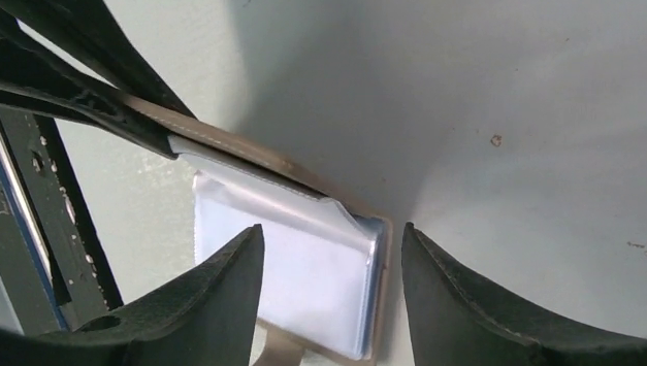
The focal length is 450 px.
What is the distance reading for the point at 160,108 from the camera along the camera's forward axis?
0.442 ft

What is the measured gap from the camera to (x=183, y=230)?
0.246 meters

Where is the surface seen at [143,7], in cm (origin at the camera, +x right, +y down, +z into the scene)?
(-8.7, -8.5, 21.9)

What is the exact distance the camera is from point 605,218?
14.5 centimetres

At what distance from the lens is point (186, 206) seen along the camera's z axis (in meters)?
0.240

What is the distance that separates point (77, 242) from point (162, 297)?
245mm

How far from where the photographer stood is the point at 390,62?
6.58 inches

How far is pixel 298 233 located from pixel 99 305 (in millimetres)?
187

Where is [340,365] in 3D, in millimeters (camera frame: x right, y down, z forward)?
(8, 90, 217)

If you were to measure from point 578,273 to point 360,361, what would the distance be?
10.3cm

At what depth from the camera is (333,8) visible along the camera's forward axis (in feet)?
0.566

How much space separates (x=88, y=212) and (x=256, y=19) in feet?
0.588

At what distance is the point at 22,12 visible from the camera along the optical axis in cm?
11.5

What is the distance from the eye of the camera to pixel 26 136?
0.292 m

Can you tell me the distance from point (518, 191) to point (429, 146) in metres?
0.036

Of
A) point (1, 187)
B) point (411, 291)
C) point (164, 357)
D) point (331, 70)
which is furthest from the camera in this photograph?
point (1, 187)

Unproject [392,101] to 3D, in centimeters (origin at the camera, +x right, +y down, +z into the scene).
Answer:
(2.7, -3.1, 17.1)

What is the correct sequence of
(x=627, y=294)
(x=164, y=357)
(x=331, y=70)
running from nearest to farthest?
(x=164, y=357) → (x=627, y=294) → (x=331, y=70)

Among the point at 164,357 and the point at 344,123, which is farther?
the point at 344,123

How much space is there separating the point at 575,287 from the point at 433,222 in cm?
5.5

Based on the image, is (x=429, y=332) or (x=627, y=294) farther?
(x=627, y=294)

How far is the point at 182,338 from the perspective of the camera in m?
0.069
